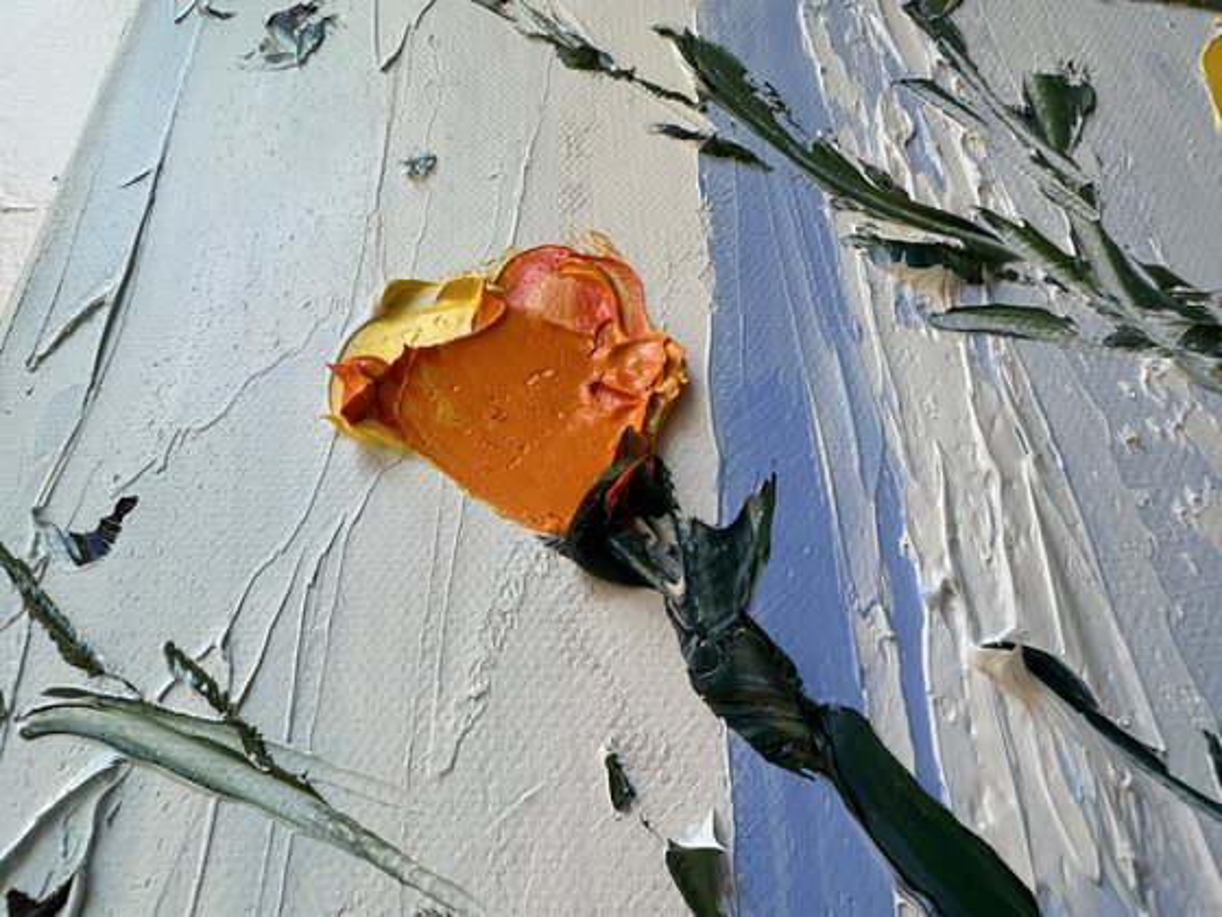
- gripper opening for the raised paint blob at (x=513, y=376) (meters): 0.033
